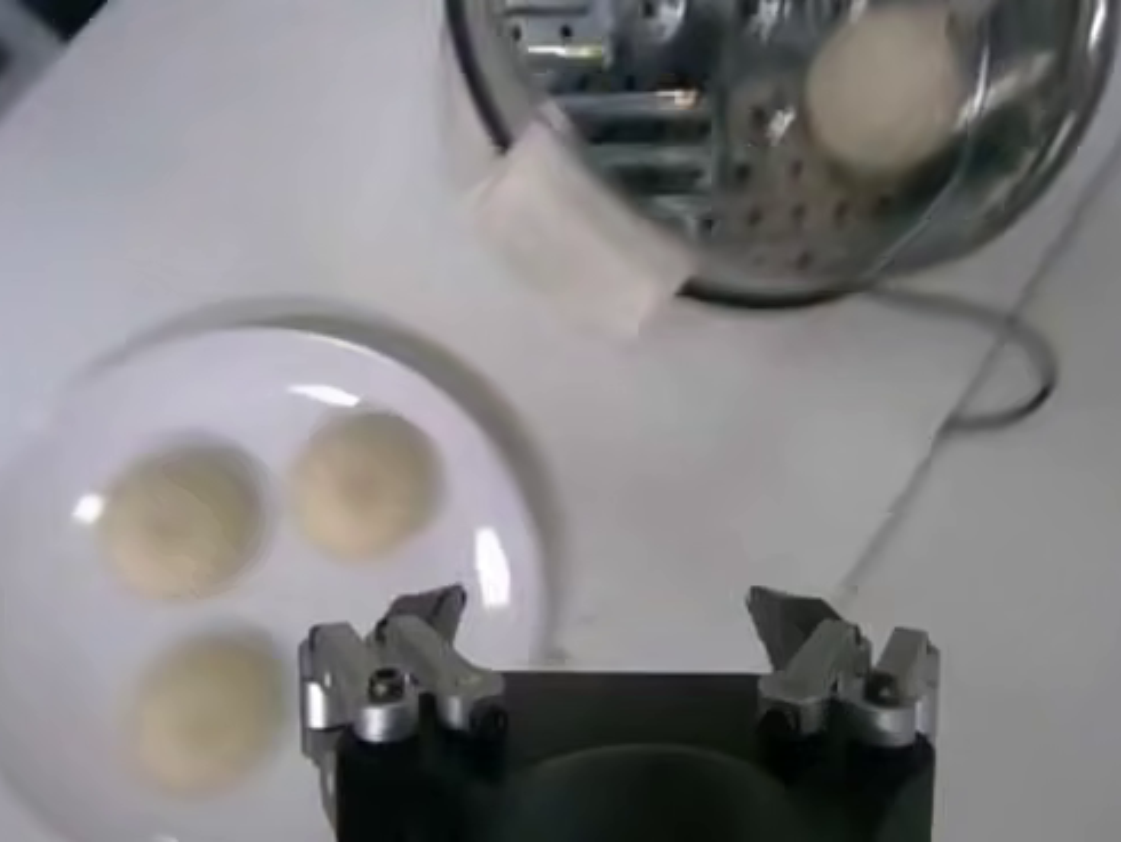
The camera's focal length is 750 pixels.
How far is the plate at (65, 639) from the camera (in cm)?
40.1
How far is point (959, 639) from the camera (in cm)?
52.0
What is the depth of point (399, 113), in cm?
45.6
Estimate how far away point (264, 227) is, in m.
0.437
